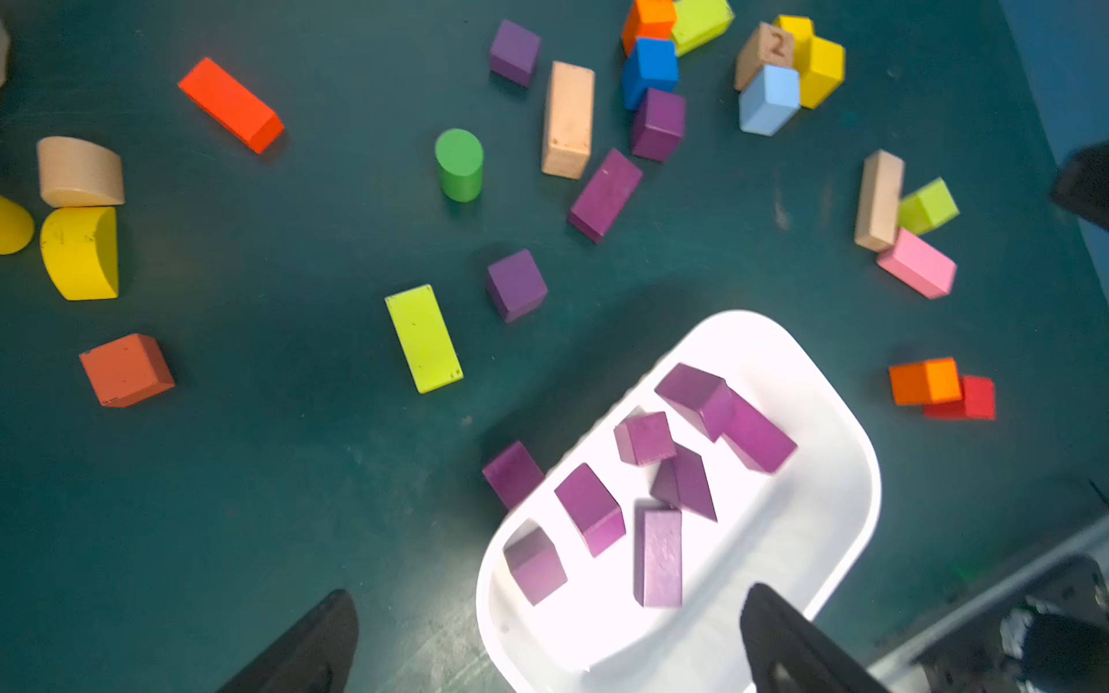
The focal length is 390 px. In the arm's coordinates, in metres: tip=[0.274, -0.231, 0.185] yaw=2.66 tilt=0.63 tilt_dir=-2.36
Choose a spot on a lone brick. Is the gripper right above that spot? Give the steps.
Lone brick: pixel (513, 473)
Where the gripper would land: (497, 496)
Error right in the picture: about 0.010 m
Error up in the picture: about 0.012 m
Picture right, in the arm's axes = (cos(yaw), sin(yaw)) = (cos(2.66), sin(2.66)) = (-0.886, 0.463)
Picture up, in the arm's axes = (-sin(yaw), cos(yaw)) = (-0.463, -0.886)
Move = error right * picture right + error up * picture up = 0.010 * (-0.886, 0.463) + 0.012 * (-0.463, -0.886) = (-0.014, -0.006) m
Goal = tip + move = (0.274, -0.231) + (-0.014, -0.006) = (0.260, -0.237) m
Distance to move = sqrt((-0.014)^2 + (-0.006)^2) = 0.015 m
Lined up (within 0.02 m)? 0.015 < 0.02, so yes
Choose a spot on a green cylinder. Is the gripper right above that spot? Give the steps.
Green cylinder: pixel (459, 165)
Where the gripper would land: (497, 496)
Error right in the picture: about -0.027 m
Error up in the picture: about 0.191 m
Picture right, in the arm's axes = (cos(yaw), sin(yaw)) = (cos(2.66), sin(2.66)) = (-0.886, 0.463)
Picture up, in the arm's axes = (-sin(yaw), cos(yaw)) = (-0.463, -0.886)
Move = error right * picture right + error up * picture up = -0.027 * (-0.886, 0.463) + 0.191 * (-0.463, -0.886) = (-0.065, -0.182) m
Goal = tip + move = (0.274, -0.231) + (-0.065, -0.182) = (0.209, -0.413) m
Distance to move = sqrt((-0.065)^2 + (-0.182)^2) = 0.193 m
Lined up (within 0.02 m)? 0.193 >= 0.02, so no
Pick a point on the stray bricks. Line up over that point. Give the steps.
Stray bricks: pixel (605, 194)
Where the gripper would land: (497, 496)
Error right in the picture: about 0.075 m
Error up in the picture: about 0.193 m
Picture right, in the arm's axes = (cos(yaw), sin(yaw)) = (cos(2.66), sin(2.66)) = (-0.886, 0.463)
Picture up, in the arm's axes = (-sin(yaw), cos(yaw)) = (-0.463, -0.886)
Move = error right * picture right + error up * picture up = 0.075 * (-0.886, 0.463) + 0.193 * (-0.463, -0.886) = (-0.156, -0.136) m
Goal = tip + move = (0.274, -0.231) + (-0.156, -0.136) = (0.118, -0.367) m
Distance to move = sqrt((-0.156)^2 + (-0.136)^2) = 0.207 m
Lined up to begin with (within 0.02 m)? 0.207 >= 0.02, so no
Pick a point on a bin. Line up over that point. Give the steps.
Bin: pixel (780, 540)
Where the gripper would land: (497, 496)
Error right in the picture: about 0.200 m
Error up in the picture: about -0.037 m
Picture right, in the arm's axes = (cos(yaw), sin(yaw)) = (cos(2.66), sin(2.66)) = (-0.886, 0.463)
Picture up, in the arm's axes = (-sin(yaw), cos(yaw)) = (-0.463, -0.886)
Move = error right * picture right + error up * picture up = 0.200 * (-0.886, 0.463) + (-0.037) * (-0.463, -0.886) = (-0.160, 0.125) m
Goal = tip + move = (0.274, -0.231) + (-0.160, 0.125) = (0.114, -0.106) m
Distance to move = sqrt((-0.160)^2 + 0.125^2) = 0.203 m
Lined up to begin with (within 0.02 m)? 0.203 >= 0.02, so no
